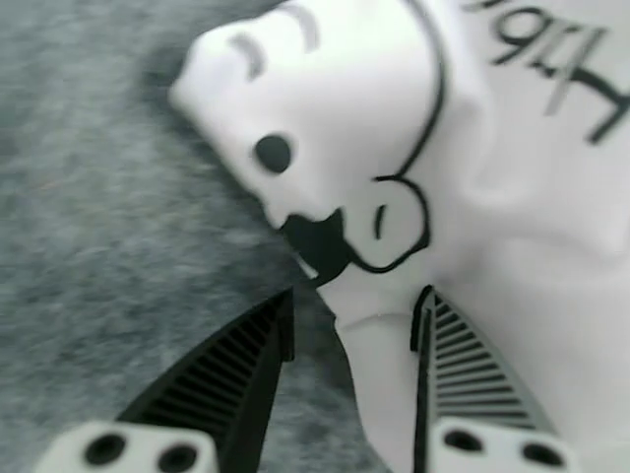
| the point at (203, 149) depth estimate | 142 millimeters |
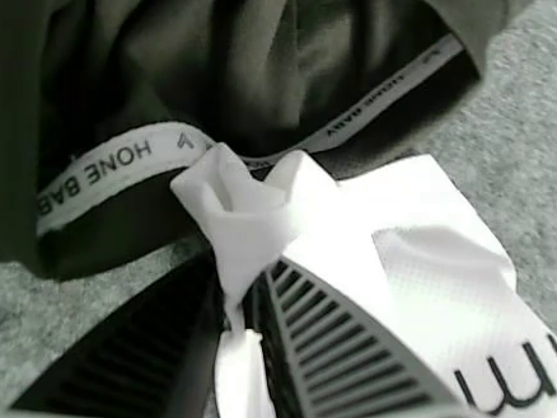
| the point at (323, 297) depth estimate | 107 millimeters |
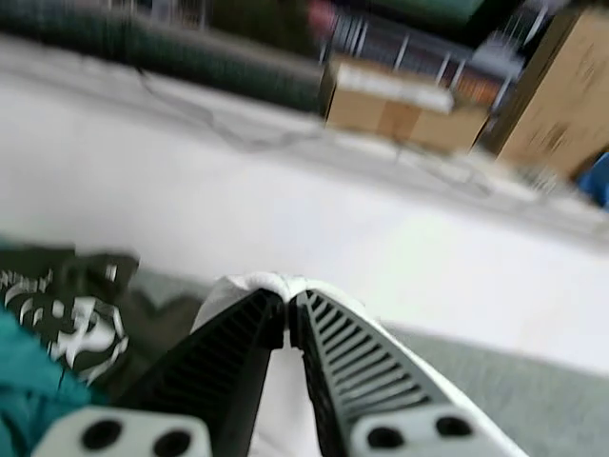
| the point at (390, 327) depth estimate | 632 millimeters |
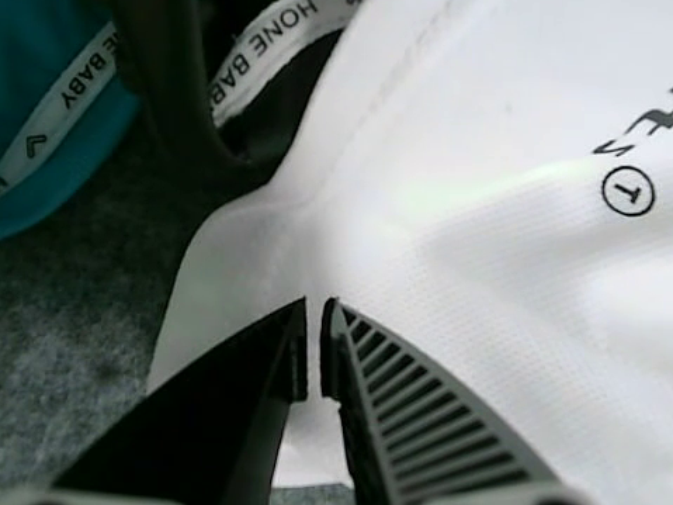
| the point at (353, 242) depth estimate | 138 millimeters |
